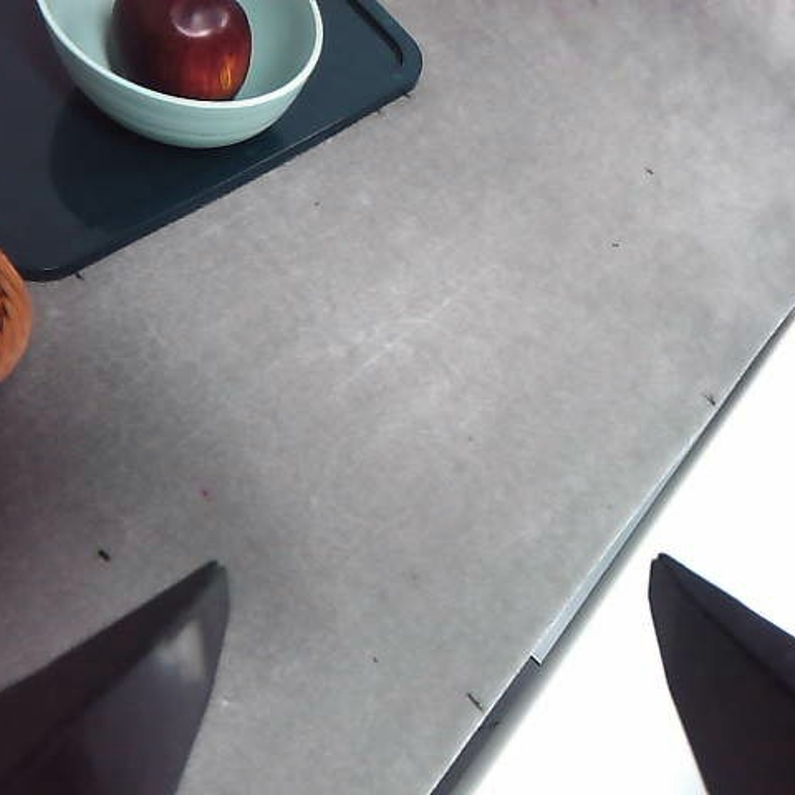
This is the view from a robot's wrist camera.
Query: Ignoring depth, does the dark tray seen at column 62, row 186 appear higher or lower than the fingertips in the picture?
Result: In the picture, the dark tray seen at column 62, row 186 appears higher than the fingertips.
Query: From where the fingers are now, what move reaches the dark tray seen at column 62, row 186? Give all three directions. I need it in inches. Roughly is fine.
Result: The fingertips need to go 7 inches left, 2 inches up and 9 inches forward.
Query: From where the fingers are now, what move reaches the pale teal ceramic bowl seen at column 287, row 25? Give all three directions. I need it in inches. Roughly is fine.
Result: The fingertips need to go 3 inches left, 4 inches up and 12 inches forward.
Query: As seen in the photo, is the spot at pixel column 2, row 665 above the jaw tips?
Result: No.
